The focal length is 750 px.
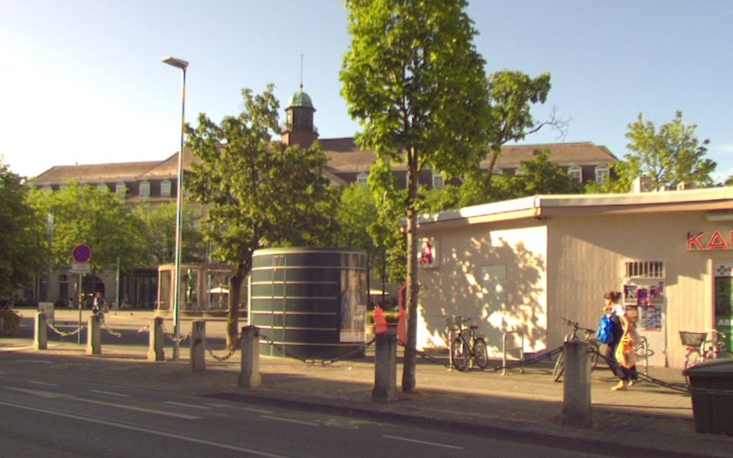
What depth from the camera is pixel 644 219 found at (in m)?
18.5

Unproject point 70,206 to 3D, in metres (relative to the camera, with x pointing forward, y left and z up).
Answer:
(77.66, 31.52, 2.38)

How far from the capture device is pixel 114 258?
7707 cm

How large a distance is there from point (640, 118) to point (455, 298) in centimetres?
1849

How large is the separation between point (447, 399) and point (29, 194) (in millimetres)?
23827

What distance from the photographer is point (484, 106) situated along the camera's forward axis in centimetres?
1232

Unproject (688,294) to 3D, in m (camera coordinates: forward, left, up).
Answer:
(17.99, -7.36, -1.49)

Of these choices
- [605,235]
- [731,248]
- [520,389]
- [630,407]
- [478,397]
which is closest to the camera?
[630,407]

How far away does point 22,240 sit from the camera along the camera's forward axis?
2859 centimetres

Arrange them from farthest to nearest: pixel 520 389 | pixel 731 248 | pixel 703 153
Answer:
pixel 703 153 → pixel 731 248 → pixel 520 389

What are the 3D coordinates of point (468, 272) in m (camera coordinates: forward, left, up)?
(21.40, -2.83, -1.19)

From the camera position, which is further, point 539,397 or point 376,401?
point 539,397

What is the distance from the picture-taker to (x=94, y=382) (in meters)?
14.9

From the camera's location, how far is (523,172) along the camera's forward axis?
30.2 m

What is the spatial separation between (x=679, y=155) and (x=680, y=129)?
45.3 inches

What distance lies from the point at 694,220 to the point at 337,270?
832 cm

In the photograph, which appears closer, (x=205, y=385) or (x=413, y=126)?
(x=413, y=126)

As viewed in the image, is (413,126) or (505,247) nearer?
(413,126)

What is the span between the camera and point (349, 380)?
49.3 feet

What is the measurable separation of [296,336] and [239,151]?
630 cm

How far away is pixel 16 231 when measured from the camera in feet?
92.8

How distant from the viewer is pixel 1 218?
2808 centimetres

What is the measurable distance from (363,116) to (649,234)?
32.5 feet
